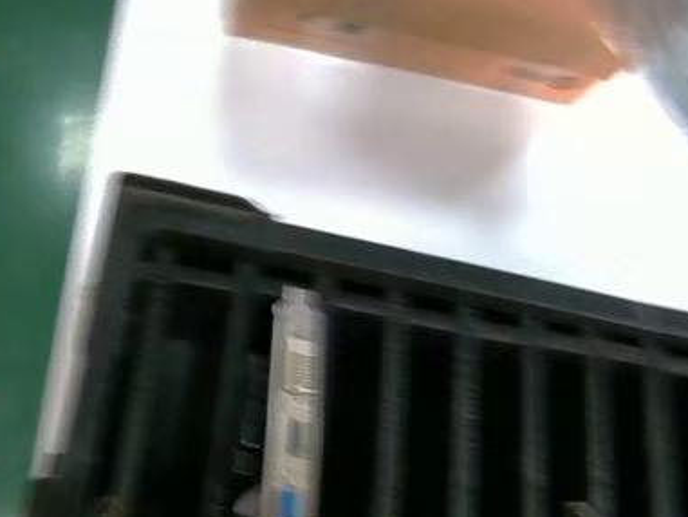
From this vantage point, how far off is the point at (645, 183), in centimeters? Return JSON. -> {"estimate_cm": 63.0}
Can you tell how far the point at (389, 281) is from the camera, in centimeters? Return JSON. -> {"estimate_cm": 35.6}
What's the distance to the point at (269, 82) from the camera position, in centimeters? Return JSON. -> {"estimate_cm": 53.2}
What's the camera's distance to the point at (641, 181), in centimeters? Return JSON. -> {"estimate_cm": 62.9}
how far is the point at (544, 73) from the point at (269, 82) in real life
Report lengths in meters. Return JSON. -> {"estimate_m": 0.225}
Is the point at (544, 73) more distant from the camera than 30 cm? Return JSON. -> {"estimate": true}
